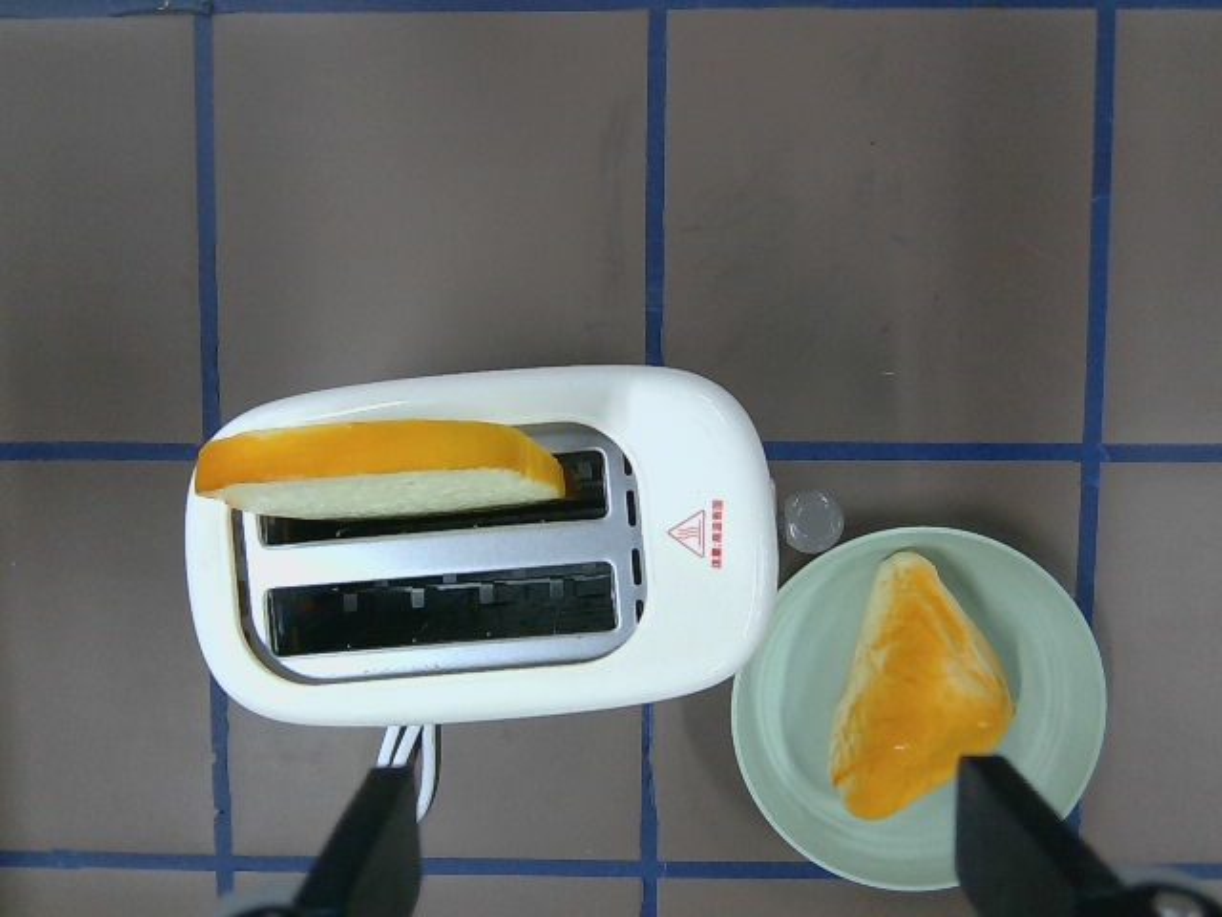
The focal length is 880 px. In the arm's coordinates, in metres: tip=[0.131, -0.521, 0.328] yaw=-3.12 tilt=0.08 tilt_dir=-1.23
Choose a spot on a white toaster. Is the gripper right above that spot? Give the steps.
White toaster: at (692, 646)
Spot straight below the gripper: (661, 609)
Error right in the picture ≈ 0.011 m
Error up in the picture ≈ -0.014 m
Picture right, in the arm's axes = (cos(yaw), sin(yaw)) = (cos(-3.12), sin(-3.12)) = (-1.000, -0.022)
Picture up, in the arm's axes = (-sin(yaw), cos(yaw)) = (0.022, -1.000)
Move = error right · picture right + error up · picture up = 0.011 · (-1.000, -0.022) + (-0.014) · (0.022, -1.000) = (-0.011, 0.014) m
Goal = tip + move = (0.131, -0.521) + (-0.011, 0.014) = (0.120, -0.507) m
Distance to move = √((-0.011)² + 0.014²) = 0.018 m
Lined up (within 0.02 m)? 0.018 < 0.02, so yes
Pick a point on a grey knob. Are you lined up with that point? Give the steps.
Grey knob: at (814, 516)
Spot straight below the gripper: (661, 609)
Error right in the picture ≈ 0.060 m
Error up in the picture ≈ 0.032 m
Picture right, in the arm's axes = (cos(yaw), sin(yaw)) = (cos(-3.12), sin(-3.12)) = (-1.000, -0.022)
Picture up, in the arm's axes = (-sin(yaw), cos(yaw)) = (0.022, -1.000)
Move = error right · picture right + error up · picture up = 0.060 · (-1.000, -0.022) + 0.032 · (0.022, -1.000) = (-0.059, -0.033) m
Goal = tip + move = (0.131, -0.521) + (-0.059, -0.033) = (0.072, -0.554) m
Distance to move = √((-0.059)² + (-0.033)²) = 0.068 m
Lined up (within 0.02 m)? 0.068 ≥ 0.02, so no
